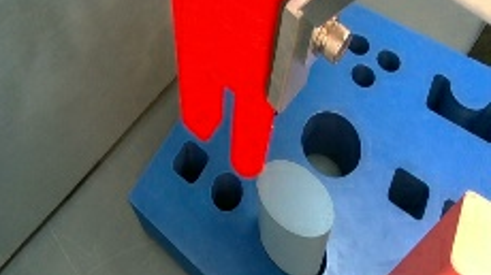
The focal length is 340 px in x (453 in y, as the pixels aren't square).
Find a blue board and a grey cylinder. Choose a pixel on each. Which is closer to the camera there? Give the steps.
Blue board: pixel (402, 146), depth: about 24.2 cm
Grey cylinder: pixel (295, 209), depth: about 17.9 cm
Compare the depths: 17.9 < 24.2
Closer: grey cylinder
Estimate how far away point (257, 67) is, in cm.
12.8
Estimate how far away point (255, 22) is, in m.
0.117
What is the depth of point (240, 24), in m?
0.122
